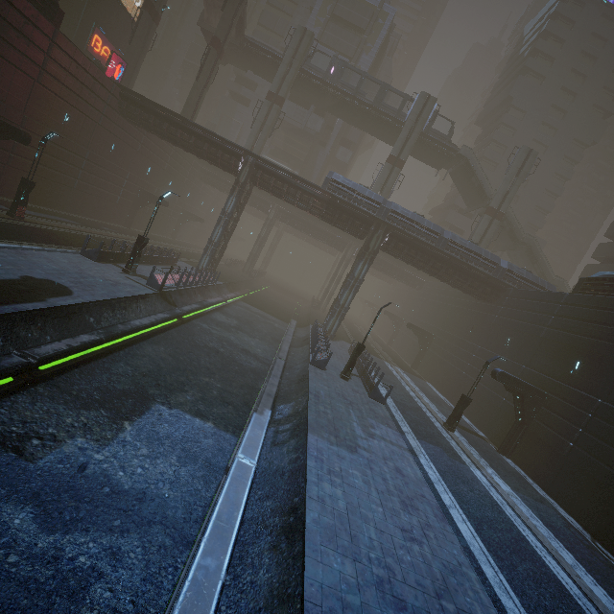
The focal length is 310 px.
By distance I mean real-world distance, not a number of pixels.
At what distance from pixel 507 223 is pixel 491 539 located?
41.0 meters

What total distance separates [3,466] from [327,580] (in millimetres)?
6816

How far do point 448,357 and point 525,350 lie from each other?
31.1ft

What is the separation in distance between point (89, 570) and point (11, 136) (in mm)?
23439

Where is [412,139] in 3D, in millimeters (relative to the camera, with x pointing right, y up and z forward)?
(12757, 20330, 37281)

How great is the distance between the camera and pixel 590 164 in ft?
227

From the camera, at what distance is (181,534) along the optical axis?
6.56 metres

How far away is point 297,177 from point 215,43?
18428mm

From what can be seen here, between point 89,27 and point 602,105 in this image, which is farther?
point 602,105

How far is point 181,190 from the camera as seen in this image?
45250 mm

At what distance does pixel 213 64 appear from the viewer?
107ft

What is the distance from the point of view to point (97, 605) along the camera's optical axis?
16.0ft

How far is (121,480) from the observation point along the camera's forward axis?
23.3ft

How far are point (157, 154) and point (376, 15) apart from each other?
1643 inches

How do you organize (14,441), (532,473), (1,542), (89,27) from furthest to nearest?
(89,27) → (532,473) → (14,441) → (1,542)

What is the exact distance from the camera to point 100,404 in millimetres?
9031

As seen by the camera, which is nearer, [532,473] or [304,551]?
[304,551]

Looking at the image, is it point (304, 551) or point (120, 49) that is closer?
point (304, 551)

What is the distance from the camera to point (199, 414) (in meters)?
10.8

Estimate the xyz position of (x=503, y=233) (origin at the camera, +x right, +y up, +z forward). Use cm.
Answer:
(2686, 1005, 4203)

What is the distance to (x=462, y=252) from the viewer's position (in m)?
28.2

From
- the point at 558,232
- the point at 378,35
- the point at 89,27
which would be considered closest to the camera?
the point at 89,27

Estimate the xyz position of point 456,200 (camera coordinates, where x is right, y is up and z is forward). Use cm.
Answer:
(2469, 1755, 5081)
